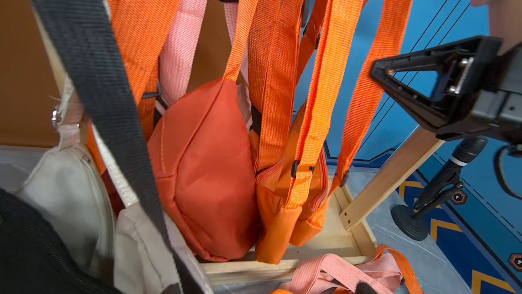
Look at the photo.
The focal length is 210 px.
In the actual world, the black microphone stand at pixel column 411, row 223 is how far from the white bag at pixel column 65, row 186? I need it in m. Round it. Approx. 0.77 meters
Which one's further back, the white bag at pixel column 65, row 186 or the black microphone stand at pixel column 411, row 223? The black microphone stand
